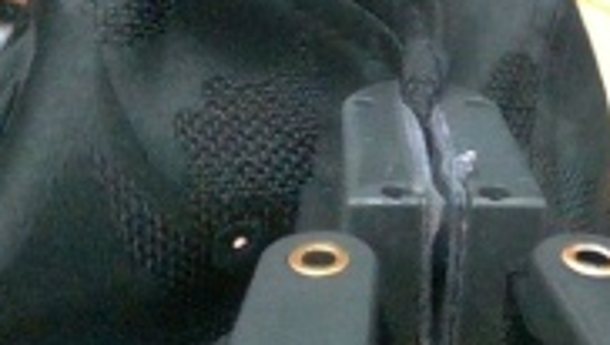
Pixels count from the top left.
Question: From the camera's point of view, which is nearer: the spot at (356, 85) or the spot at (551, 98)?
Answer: The spot at (356, 85).

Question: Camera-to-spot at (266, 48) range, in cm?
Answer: About 11.1 centimeters.

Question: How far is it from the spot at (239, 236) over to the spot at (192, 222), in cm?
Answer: About 0.7 centimeters.

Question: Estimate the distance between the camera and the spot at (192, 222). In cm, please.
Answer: About 10.3 centimeters.

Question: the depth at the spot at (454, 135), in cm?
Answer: About 9.4 centimeters.

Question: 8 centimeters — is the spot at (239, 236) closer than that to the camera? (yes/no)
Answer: No.

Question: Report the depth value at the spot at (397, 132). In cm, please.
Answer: About 9.5 centimeters.

